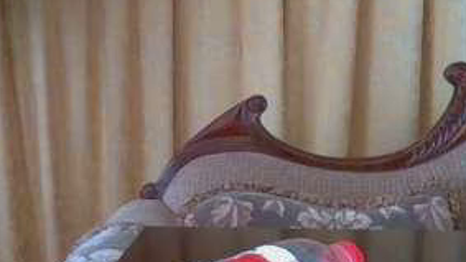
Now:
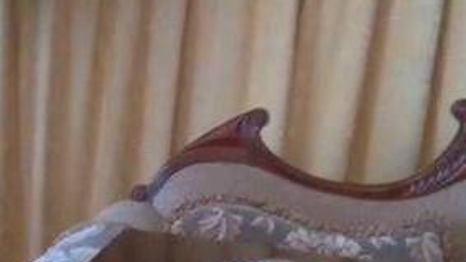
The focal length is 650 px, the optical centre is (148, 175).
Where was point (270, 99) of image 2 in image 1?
[266, 84]
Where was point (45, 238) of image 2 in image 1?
[61, 246]
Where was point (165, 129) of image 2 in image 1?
[166, 125]
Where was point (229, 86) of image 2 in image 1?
[224, 76]
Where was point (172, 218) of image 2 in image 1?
[183, 212]
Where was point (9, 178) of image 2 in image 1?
[18, 192]
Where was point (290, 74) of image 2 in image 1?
[282, 58]
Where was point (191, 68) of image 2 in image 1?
[185, 63]
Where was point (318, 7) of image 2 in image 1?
out of view
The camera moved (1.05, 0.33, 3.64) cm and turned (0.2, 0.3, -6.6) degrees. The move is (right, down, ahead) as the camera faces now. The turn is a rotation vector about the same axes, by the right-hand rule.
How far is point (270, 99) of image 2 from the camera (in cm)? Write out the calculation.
Same point in image 1: (266, 84)
Lens distortion: small
Corrected for the turn = (266, 84) rotated by (-0.2, -0.3, 6.6) degrees = (272, 100)
Disparity in x = 272 - 270 = 2 px, too small to triangulate
Depth ≈ 230.6 cm
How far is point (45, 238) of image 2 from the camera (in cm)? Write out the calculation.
Same point in image 1: (61, 246)
Lens distortion: small
Corrected for the turn = (61, 246) rotated by (-0.2, -0.3, 6.6) degrees = (50, 238)
Disparity in x = 50 - 45 = 5 px, too small to triangulate
Depth ≈ 253.8 cm
